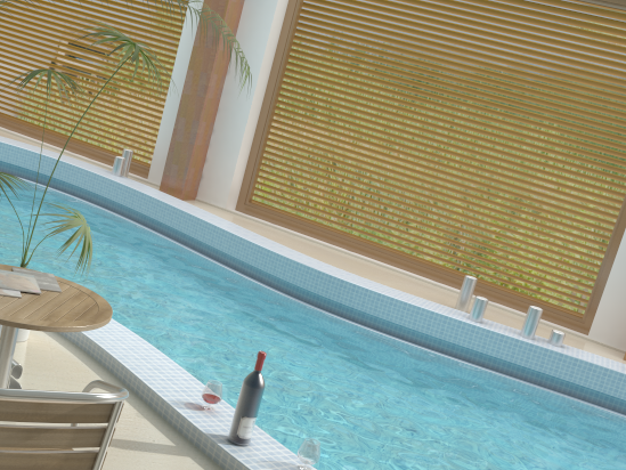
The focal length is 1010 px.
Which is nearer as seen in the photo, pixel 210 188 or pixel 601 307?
pixel 601 307

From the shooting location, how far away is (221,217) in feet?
34.2

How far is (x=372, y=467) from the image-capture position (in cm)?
557

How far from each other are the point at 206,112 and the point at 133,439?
663cm

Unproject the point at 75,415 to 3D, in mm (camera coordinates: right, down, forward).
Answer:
(-701, 534, 2935)

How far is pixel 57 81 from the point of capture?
5342 millimetres

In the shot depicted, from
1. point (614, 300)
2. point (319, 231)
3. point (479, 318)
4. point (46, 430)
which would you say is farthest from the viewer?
point (319, 231)

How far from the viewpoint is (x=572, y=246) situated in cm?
1804

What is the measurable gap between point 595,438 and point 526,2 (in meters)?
4.49

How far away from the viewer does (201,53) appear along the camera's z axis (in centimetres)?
1055

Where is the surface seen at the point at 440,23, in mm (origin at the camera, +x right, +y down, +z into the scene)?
(1261, -2093, 10260)

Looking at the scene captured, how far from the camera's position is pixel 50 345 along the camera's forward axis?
531 cm

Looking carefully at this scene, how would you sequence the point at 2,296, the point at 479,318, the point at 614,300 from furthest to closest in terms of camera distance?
1. the point at 614,300
2. the point at 479,318
3. the point at 2,296

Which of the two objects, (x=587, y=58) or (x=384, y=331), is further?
(x=587, y=58)

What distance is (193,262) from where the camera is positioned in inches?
363

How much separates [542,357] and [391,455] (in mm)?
2728

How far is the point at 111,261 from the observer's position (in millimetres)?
8452

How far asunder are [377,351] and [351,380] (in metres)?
0.95

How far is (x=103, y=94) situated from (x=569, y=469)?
7664 millimetres

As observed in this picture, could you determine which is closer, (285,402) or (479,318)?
(285,402)

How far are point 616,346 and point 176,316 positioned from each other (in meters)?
4.15

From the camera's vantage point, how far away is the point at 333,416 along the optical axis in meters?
6.20

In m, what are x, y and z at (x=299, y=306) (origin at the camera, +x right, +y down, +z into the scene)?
(-0.12, 0.62, 8.70)
